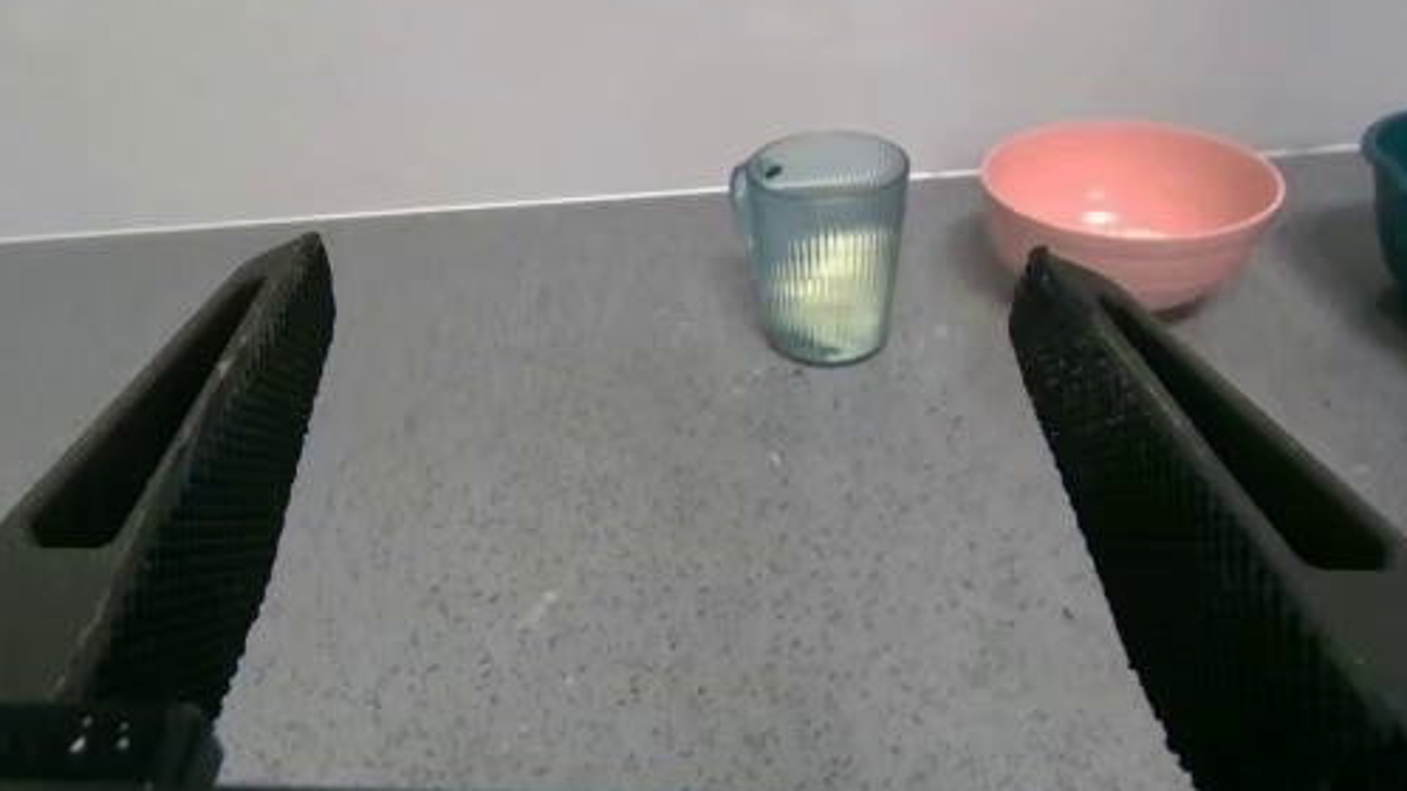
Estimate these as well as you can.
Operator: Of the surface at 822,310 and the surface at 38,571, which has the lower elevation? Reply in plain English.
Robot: The surface at 822,310 is lower.
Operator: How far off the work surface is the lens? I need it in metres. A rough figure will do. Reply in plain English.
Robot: The camera is at 0.32 m.
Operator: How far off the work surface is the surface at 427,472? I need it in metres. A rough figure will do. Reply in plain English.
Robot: Its height is 0.00 m.
